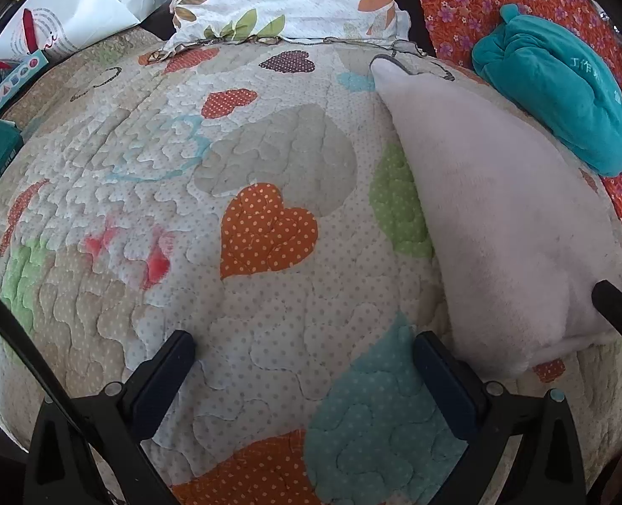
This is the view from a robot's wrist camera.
> Can you tell me which is farther away, point <275, 87> or point <358, 441>?
Point <275, 87>.
> Based on this photo, what's the distance between point <275, 87> and point <358, 441>?
11.6 inches.
> Could you work out the distance between point <503, 224> and point <262, 412>?
5.0 inches.
> I need the actual distance from point <509, 266> to point <427, 141>, not the on-screen one.
3.4 inches.
> From the camera's point of view, is point <262, 412> or point <427, 141> farther away?
Point <427, 141>.
> Given 4.4 inches, is point <509, 266> nearer the camera than that?
Yep.
> Tell me the distance from the viewpoint to point <503, 224>.
3.3 inches.
> How far into the scene is point <487, 331>, counting from the camera?
3.0 inches.
